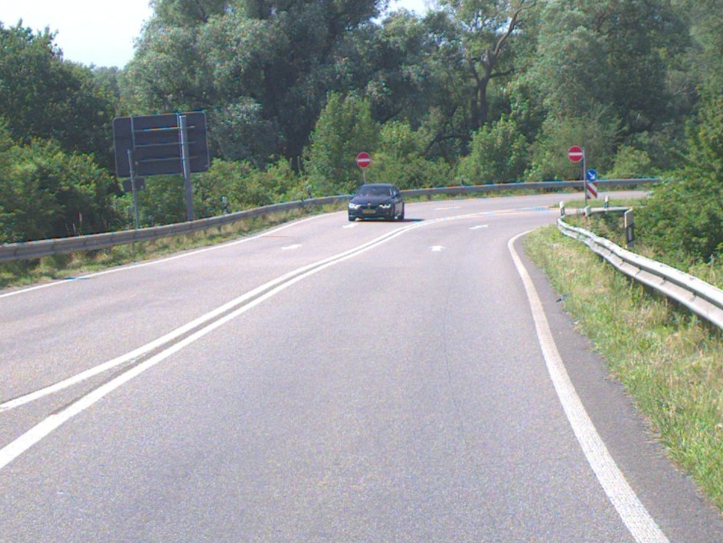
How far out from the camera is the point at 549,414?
18684mm

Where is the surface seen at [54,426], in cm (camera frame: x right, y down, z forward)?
(-208, 104, 1778)

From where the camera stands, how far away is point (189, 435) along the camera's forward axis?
1705 centimetres

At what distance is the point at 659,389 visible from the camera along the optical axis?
772 inches

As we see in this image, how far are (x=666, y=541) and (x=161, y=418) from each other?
6.92m

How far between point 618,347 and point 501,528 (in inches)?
537

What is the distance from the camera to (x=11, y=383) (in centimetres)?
2166

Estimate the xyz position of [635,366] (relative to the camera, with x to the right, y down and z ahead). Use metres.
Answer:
(2.34, 0.80, 22.40)

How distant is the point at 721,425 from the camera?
1626cm

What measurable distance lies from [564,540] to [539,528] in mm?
563

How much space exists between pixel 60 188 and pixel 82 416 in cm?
5239

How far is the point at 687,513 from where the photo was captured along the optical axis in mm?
12986

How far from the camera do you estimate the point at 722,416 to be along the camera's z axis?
1707cm

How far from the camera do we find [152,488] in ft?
46.3

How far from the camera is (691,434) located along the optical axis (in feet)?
50.2

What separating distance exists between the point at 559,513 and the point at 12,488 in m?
2.97

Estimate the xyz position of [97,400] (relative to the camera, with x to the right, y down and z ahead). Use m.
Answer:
(-1.99, 0.97, 19.84)

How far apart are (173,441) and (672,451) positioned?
3.13 m
